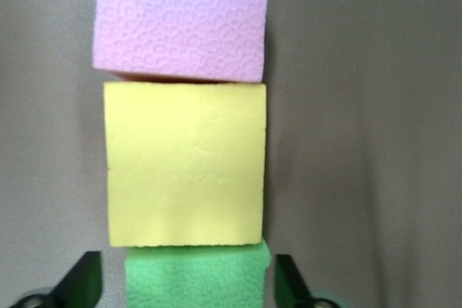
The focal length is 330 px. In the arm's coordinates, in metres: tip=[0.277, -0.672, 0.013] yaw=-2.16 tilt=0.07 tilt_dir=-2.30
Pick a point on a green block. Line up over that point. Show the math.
Green block: at (194, 300)
Going straight down, the gripper lands at: (188, 274)
Offset right in the image ≈ 0.002 m
Offset up in the image ≈ 0.006 m (measured parallel to the ground, though from here the point appears below the landing spot)
Image right, in the arm's axes = (cos(yaw), sin(yaw)) = (cos(-2.16), sin(-2.16)) = (-0.556, -0.831)
Image up, in the arm's axes = (-sin(yaw), cos(yaw)) = (0.831, -0.556)
Move = offset right · image right + offset up · image up = 0.002 · (-0.556, -0.831) + 0.006 · (0.831, -0.556) = (0.004, -0.005) m
Target = tip + move = (0.277, -0.672) + (0.004, -0.005) = (0.281, -0.677) m
Length of the move = √(0.004² + (-0.005)²) = 0.006 m
Lined up to begin with (within 0.02 m)? 0.006 < 0.02, so yes
